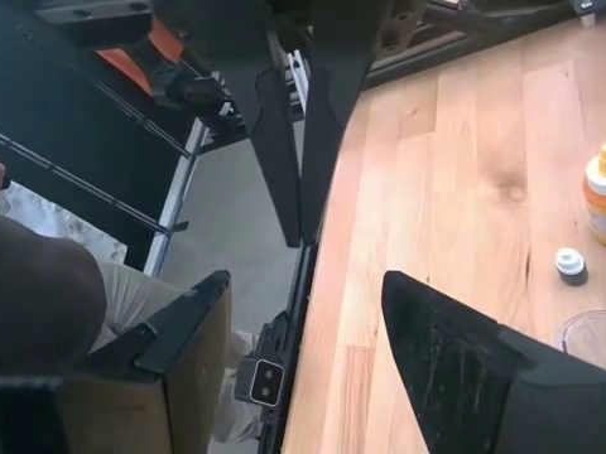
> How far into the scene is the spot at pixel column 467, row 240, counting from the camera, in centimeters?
That's 41.6 centimetres.
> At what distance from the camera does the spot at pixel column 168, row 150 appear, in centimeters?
Estimated at 215.2 centimetres.
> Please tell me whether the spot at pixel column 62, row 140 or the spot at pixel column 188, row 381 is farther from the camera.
The spot at pixel column 62, row 140, I'd say.
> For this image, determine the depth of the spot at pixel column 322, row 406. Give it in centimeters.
Estimated at 42.7 centimetres.
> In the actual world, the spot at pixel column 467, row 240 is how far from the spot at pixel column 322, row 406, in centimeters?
Roughly 22.6 centimetres.
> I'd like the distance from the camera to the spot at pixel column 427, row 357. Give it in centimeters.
Its depth is about 8.5 centimetres.
